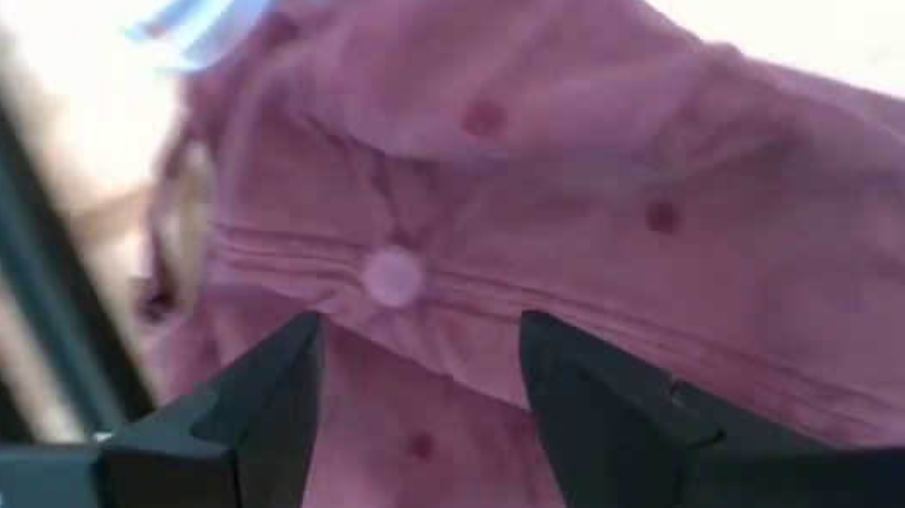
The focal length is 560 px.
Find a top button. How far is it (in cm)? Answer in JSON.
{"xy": [392, 264], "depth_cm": 14.6}
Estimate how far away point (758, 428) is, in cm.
6.2
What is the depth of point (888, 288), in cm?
11.6
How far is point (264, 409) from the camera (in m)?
0.067
